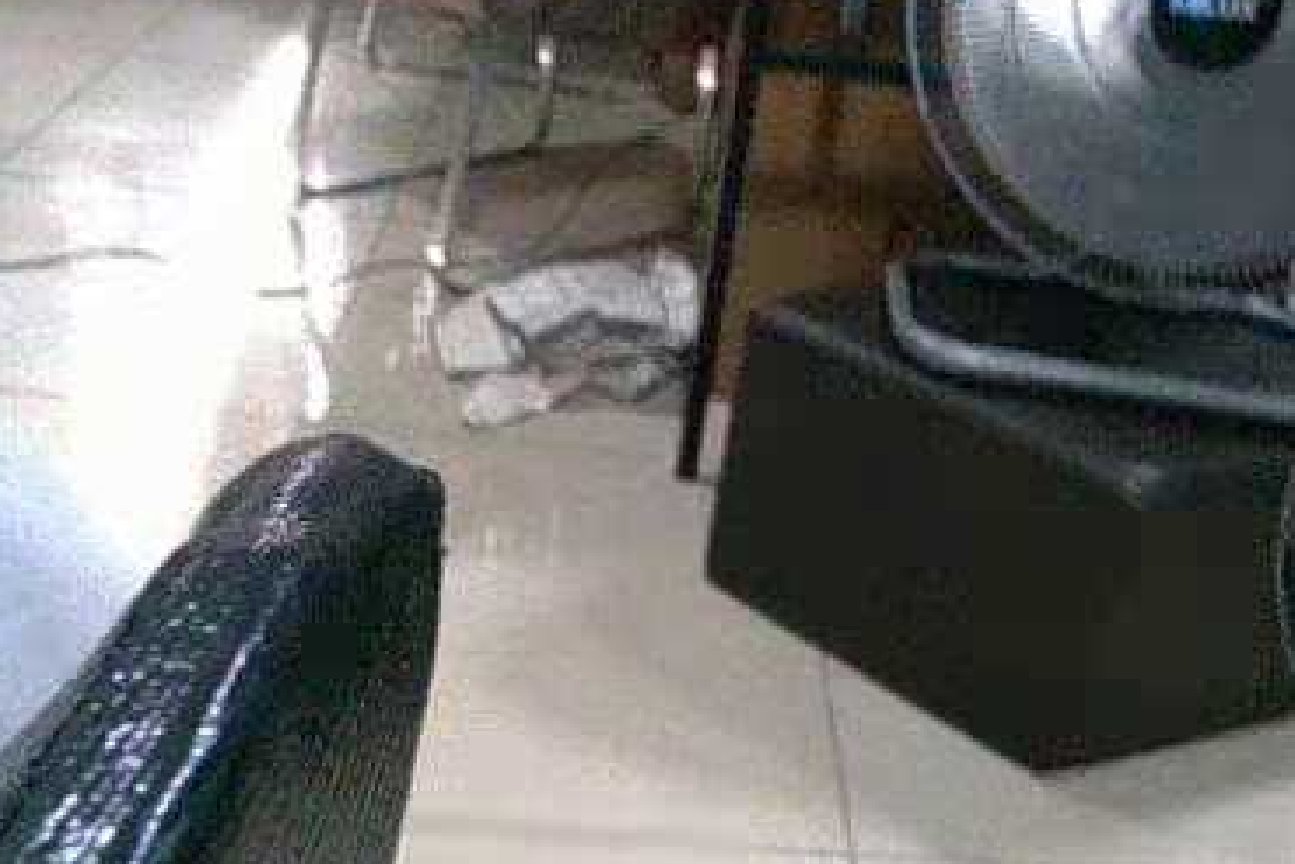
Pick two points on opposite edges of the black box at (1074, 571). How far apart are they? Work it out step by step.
Actual span ~ 30.2 cm
Edge pixels: (1037, 767), (1106, 407)
Span in the image = sqrt((1106 - 1037)**2 + (767 - 407)**2) = 367 px
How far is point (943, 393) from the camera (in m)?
1.09
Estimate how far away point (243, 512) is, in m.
0.08
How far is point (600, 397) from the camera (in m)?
1.55
